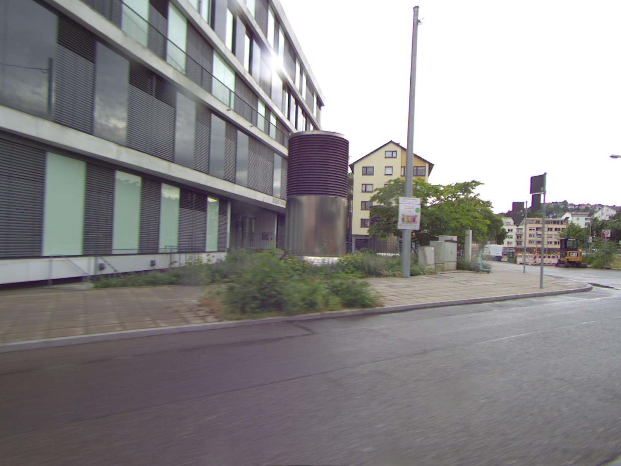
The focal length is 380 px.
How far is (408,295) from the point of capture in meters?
9.68

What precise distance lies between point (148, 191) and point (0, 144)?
5.95m

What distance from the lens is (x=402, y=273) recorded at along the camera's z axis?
14.7 m

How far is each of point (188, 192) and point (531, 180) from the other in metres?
14.2

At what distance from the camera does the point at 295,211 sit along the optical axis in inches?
593

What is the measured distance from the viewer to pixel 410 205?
1472 cm

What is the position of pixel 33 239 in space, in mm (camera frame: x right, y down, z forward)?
(-7566, 169, 10275)

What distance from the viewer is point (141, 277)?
10477 mm

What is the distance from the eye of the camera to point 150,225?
1520 cm

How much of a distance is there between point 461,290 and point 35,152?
12278mm

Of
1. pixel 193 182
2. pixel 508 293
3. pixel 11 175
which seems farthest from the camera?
pixel 193 182

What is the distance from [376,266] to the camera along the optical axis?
48.1 ft

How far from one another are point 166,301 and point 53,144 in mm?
6353

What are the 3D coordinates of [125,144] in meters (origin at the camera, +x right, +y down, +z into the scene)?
(-6.50, -2.99, 13.36)

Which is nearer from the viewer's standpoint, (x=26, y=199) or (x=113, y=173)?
(x=26, y=199)

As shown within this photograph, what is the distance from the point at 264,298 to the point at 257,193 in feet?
52.6

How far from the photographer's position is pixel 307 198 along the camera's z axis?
1492 centimetres

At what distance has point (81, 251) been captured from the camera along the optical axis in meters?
11.9

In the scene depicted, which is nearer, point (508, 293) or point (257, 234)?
point (508, 293)

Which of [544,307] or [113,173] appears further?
[113,173]

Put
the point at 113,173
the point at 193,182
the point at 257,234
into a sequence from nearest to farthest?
the point at 113,173
the point at 193,182
the point at 257,234

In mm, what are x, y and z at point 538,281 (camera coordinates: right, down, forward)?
(7613, 1564, 12912)

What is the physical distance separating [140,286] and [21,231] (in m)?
3.41
